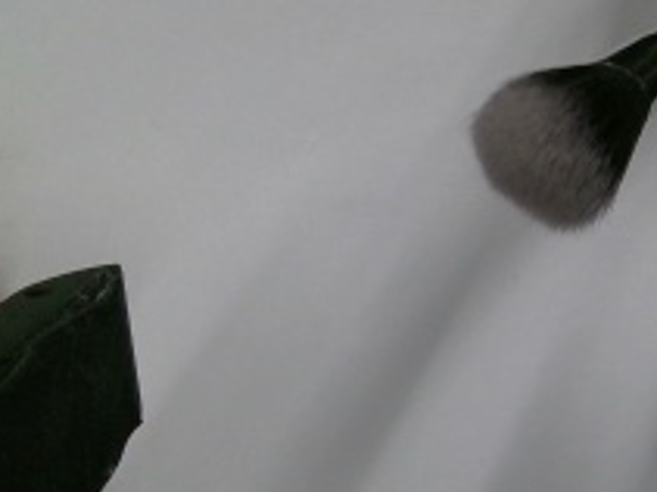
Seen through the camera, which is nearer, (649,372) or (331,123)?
(649,372)

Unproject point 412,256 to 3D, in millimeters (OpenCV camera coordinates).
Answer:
(27, 4, 213)

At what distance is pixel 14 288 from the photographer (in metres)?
0.229

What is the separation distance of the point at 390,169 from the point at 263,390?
8.8 centimetres

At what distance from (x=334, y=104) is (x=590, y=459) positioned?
0.154 meters

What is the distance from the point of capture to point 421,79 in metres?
0.257

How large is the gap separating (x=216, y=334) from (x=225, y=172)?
6.4 centimetres

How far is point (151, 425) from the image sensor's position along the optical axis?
0.194m

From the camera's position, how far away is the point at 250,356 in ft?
0.662

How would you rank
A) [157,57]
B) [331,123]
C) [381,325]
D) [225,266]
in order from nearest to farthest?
[381,325], [225,266], [331,123], [157,57]

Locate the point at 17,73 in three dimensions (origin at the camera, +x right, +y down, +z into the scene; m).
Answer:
(-0.122, -0.068, 0.291)

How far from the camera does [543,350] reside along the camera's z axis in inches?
7.40

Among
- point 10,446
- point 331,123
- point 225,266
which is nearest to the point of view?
point 10,446

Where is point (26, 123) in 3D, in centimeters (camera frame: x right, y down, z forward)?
(-11.2, -4.6, 27.3)

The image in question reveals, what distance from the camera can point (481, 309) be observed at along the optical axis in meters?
0.198

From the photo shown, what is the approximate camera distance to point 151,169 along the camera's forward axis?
0.250 metres

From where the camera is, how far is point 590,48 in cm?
25.4

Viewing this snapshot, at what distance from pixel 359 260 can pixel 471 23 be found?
0.119 meters

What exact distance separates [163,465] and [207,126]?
12.6 centimetres

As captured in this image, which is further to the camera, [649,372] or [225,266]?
[225,266]

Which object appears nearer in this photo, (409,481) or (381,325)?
(409,481)

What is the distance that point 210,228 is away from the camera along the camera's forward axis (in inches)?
9.10

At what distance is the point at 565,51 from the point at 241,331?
0.161 meters
